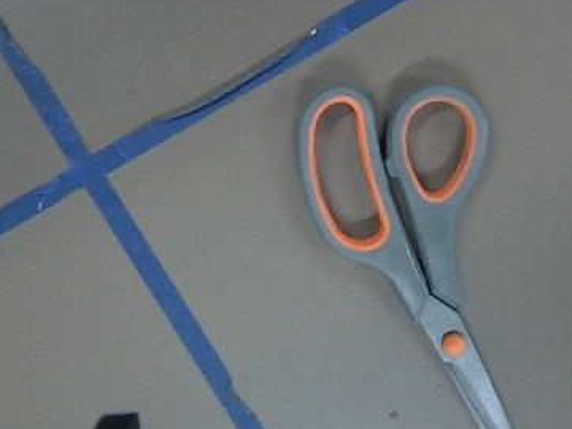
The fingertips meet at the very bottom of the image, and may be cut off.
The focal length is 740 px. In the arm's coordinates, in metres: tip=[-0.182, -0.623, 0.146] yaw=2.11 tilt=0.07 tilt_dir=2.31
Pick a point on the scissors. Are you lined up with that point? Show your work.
Scissors: at (415, 251)
Spot straight below the gripper: (312, 265)
Error right in the picture ≈ 0.042 m
Error up in the picture ≈ 0.005 m
Picture right, in the arm's axes = (cos(yaw), sin(yaw)) = (cos(2.11), sin(2.11)) = (-0.513, 0.858)
Picture up, in the arm's axes = (-sin(yaw), cos(yaw)) = (-0.858, -0.513)
Move = error right × picture right + error up × picture up = 0.042 × (-0.513, 0.858) + 0.005 × (-0.858, -0.513) = (-0.026, 0.033) m
Goal = tip + move = (-0.182, -0.623) + (-0.026, 0.033) = (-0.208, -0.590) m
Distance to move = √((-0.026)² + 0.033²) = 0.042 m
Lined up (within 0.02 m)? 0.042 ≥ 0.02, so no
